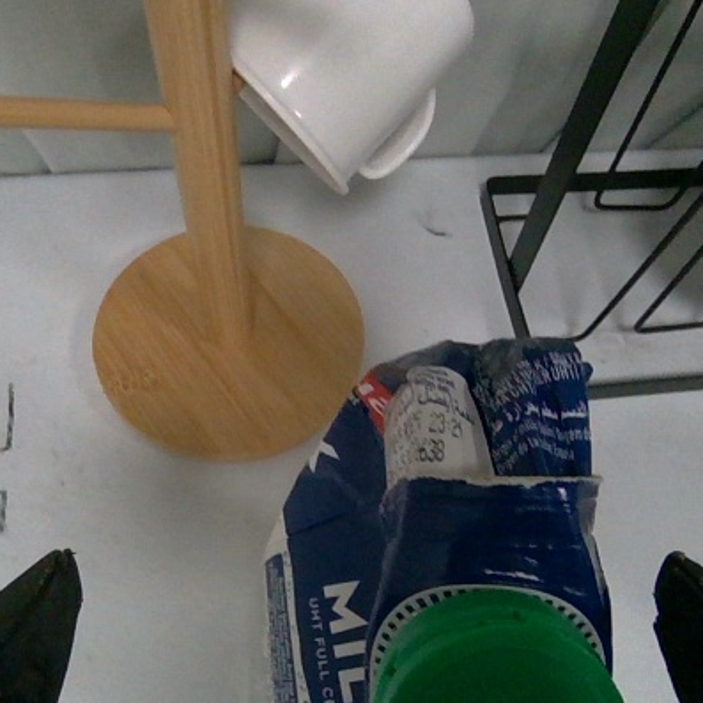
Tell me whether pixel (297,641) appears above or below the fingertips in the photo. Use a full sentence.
Pixel (297,641) appears below the fingertips in the photo.
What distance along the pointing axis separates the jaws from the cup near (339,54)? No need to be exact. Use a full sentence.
Moving straight along its axis, the tool tip reaches the level of the cup near (339,54) after 151 millimeters.
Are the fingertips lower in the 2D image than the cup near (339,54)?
Yes.
